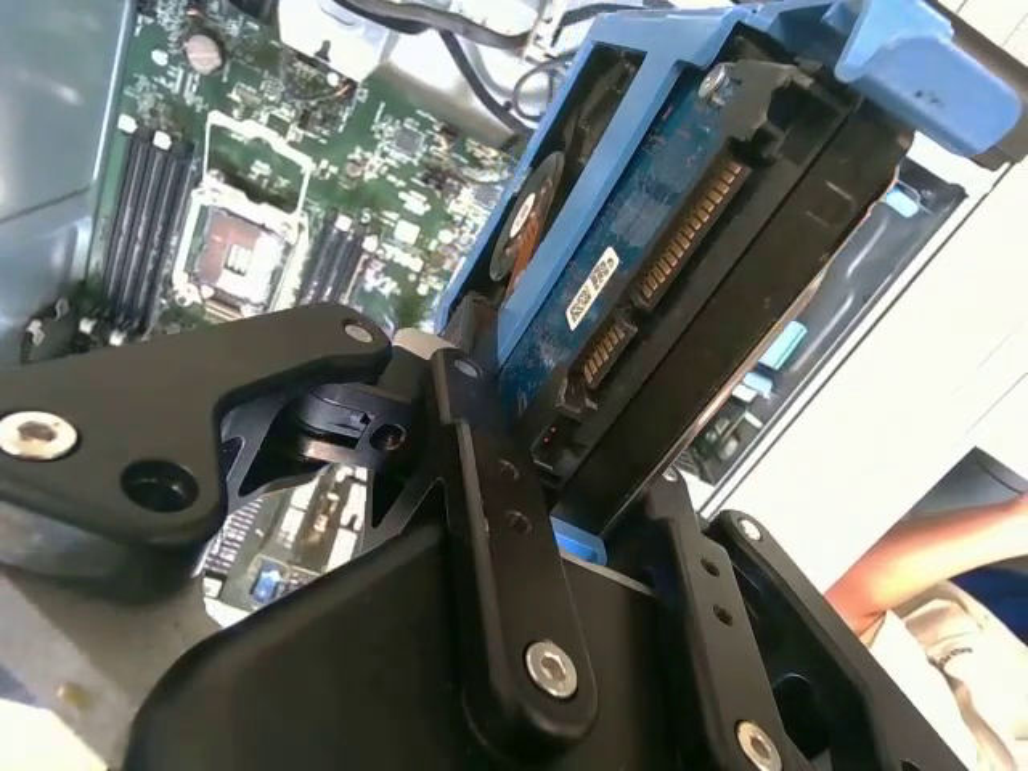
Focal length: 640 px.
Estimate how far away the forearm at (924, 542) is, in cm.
82.4
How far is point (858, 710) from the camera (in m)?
0.086
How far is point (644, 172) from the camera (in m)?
0.110
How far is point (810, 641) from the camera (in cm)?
9.7
